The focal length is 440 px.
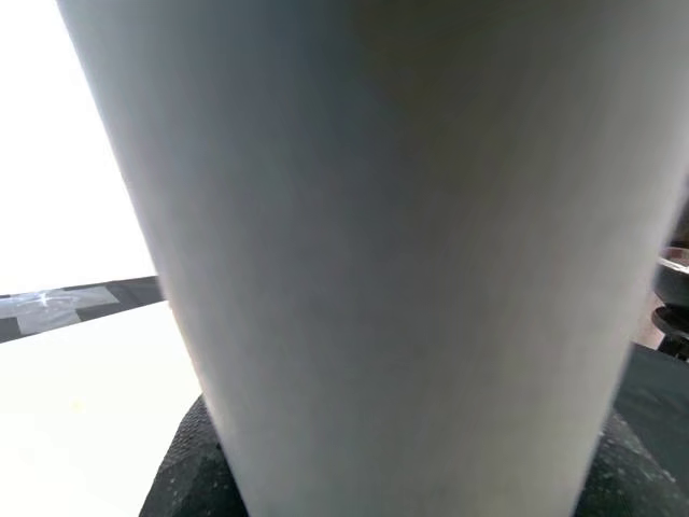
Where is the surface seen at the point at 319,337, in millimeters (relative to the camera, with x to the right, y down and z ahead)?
(-3, 10, 50)

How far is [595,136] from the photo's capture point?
4.0 cm

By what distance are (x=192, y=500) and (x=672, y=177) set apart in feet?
0.240

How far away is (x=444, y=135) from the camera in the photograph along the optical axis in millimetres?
39

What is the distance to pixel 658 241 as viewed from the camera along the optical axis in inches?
2.01

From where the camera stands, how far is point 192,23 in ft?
0.130

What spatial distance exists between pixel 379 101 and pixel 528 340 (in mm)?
30

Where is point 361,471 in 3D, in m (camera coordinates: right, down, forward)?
(0.002, 0.029, 0.058)

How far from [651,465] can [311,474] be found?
0.163ft

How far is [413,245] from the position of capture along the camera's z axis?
0.141ft

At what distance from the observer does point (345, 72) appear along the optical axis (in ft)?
0.126

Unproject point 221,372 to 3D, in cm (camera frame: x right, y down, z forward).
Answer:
(-1.7, 1.6, 6.0)

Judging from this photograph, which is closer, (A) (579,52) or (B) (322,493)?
(A) (579,52)

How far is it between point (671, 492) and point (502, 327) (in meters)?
0.040

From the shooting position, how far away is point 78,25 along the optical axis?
47 mm

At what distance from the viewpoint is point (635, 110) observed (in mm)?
40

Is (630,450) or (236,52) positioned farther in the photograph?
(630,450)

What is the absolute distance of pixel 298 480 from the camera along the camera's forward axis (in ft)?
0.204

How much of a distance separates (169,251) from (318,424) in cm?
2.9
